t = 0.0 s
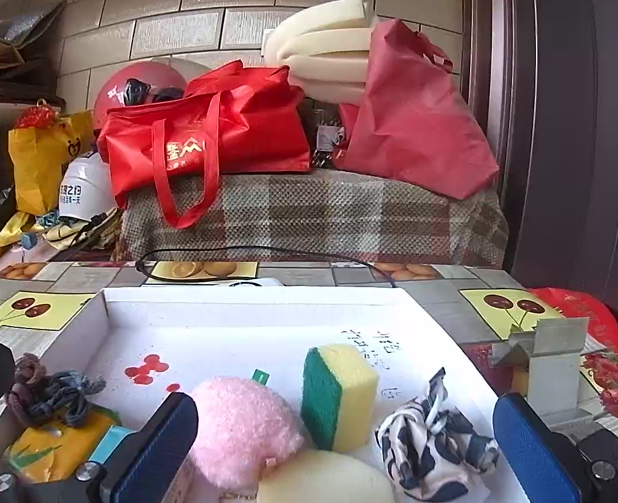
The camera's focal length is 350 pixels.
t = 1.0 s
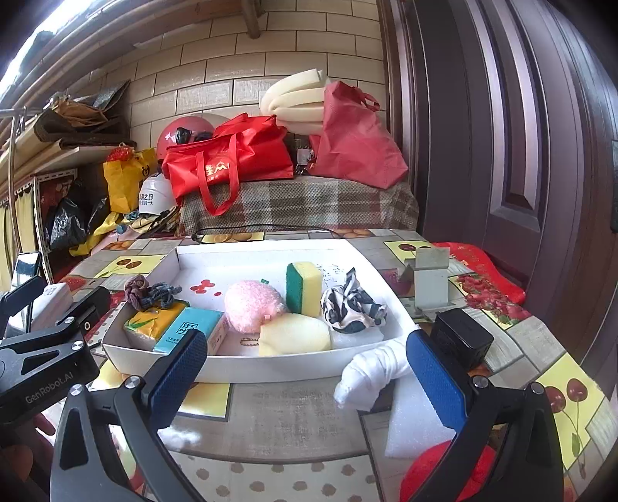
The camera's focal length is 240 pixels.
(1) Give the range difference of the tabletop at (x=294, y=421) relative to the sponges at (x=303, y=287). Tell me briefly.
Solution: Looks like -9 centimeters.
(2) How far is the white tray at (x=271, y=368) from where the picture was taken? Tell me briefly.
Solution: Close to 18 centimeters.
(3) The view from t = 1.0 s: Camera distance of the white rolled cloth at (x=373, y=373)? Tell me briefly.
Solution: About 14 centimeters from the camera.
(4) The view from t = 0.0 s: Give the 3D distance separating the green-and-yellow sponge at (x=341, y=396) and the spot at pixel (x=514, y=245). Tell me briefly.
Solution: Estimated: 59 centimeters.
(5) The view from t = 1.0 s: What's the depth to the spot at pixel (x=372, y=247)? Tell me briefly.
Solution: Around 48 centimeters.
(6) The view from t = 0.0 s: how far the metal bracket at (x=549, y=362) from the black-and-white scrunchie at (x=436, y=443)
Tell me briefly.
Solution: My estimate is 15 centimeters.
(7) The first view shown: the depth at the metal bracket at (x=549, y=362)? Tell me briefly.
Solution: The depth is 21 centimeters.
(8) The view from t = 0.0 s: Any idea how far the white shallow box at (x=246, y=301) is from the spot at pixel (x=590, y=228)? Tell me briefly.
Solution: It comes to 69 centimeters.
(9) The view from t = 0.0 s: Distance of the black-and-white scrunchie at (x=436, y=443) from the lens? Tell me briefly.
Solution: Roughly 13 centimeters.
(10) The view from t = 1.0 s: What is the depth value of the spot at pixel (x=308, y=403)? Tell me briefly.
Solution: About 17 centimeters.
